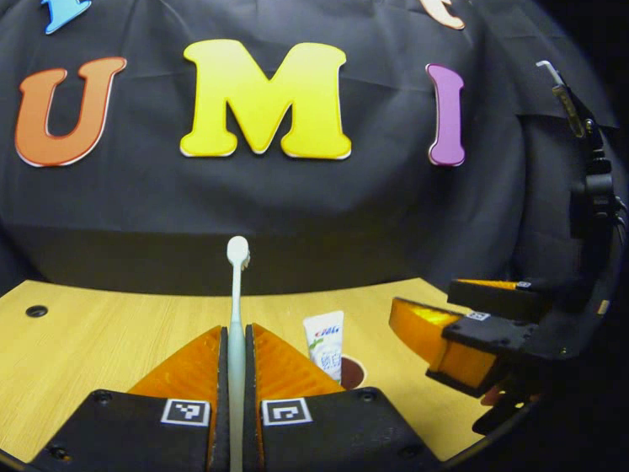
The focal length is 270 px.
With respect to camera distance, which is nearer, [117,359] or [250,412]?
[250,412]

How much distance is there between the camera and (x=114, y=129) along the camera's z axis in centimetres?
37.8

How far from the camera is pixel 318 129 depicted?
1.693ft

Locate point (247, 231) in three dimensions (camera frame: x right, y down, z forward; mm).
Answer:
(-136, -10, 535)

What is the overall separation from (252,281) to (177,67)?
0.55m

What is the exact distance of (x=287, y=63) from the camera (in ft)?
1.48

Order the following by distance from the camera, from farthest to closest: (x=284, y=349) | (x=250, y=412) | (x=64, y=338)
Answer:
(x=64, y=338) > (x=284, y=349) > (x=250, y=412)

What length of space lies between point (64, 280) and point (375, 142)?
2.672ft

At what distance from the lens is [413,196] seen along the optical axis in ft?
2.09

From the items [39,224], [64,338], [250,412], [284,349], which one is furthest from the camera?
[39,224]

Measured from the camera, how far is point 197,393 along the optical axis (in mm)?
66

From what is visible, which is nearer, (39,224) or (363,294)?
(39,224)

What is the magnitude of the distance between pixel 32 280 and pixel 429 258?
1.08 meters

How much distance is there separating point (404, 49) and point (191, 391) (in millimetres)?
791

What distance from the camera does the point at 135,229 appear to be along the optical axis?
45.0 cm

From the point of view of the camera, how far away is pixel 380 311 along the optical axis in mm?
586

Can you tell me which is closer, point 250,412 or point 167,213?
point 250,412

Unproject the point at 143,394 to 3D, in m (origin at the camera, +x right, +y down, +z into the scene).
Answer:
(-0.048, 0.059, 0.058)

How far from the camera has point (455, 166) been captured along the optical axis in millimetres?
656

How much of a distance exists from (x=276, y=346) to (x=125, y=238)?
500mm

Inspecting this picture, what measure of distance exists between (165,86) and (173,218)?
1.017ft

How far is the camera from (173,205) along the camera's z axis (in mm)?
466

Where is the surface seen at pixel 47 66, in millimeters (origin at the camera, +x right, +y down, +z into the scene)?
(-560, -445, 251)
